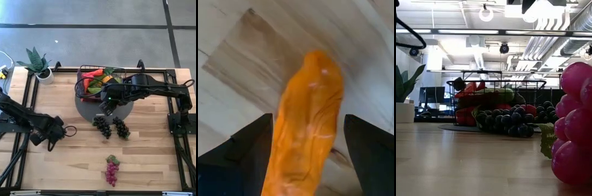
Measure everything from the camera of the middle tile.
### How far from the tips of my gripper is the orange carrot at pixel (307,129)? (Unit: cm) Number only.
0.4

